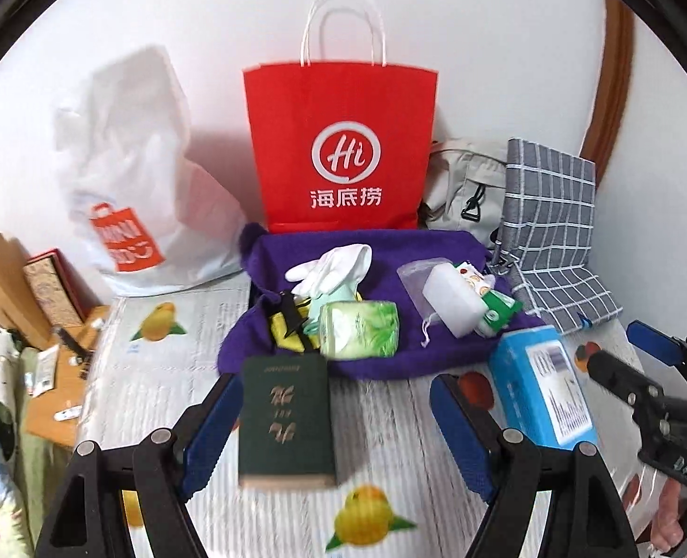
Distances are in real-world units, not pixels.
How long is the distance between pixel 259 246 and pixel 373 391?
244mm

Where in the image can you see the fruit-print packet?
[472,275]

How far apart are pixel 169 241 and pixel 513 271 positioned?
1.522ft

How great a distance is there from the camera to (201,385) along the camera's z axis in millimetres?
283

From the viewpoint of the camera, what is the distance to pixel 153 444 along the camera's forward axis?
59 millimetres

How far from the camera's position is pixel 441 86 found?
386mm

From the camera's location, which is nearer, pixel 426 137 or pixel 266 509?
pixel 266 509

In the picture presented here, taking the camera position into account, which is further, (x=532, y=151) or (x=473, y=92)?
(x=473, y=92)

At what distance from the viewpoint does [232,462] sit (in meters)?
0.227

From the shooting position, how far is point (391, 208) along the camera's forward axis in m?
0.405

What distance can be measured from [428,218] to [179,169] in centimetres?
39.0

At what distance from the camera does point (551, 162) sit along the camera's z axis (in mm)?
340

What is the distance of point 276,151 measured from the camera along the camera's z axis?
1.061 feet

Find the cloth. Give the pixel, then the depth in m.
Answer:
(389, 256), 0.426 m

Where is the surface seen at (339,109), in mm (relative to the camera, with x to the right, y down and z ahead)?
(-4, -198, 295)

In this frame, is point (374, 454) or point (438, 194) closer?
point (374, 454)

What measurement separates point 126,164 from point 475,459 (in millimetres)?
339

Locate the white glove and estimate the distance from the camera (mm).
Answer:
[330,270], 322 mm

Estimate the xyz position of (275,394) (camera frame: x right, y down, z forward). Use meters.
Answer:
(-0.057, 0.095, 0.222)

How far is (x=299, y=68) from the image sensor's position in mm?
255
